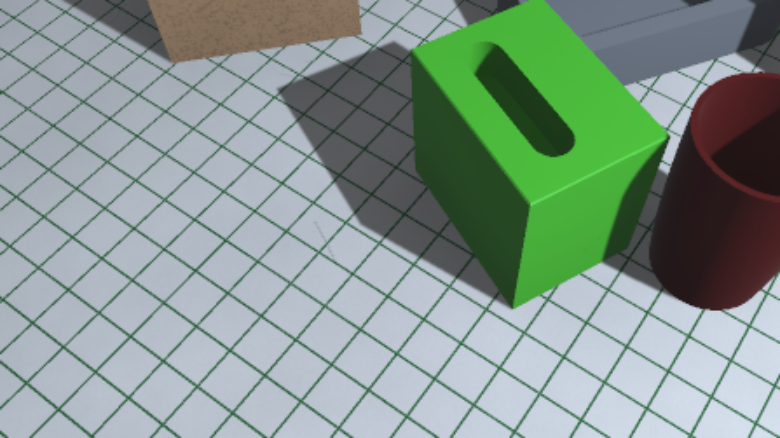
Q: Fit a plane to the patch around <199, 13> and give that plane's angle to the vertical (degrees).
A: 0
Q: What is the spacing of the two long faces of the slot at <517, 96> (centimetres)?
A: 1.3
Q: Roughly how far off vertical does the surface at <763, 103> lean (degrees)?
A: 0
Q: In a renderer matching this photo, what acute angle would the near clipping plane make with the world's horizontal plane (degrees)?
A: 33
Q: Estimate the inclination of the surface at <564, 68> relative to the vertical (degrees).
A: 90
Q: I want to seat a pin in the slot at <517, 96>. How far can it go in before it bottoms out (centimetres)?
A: 1.5
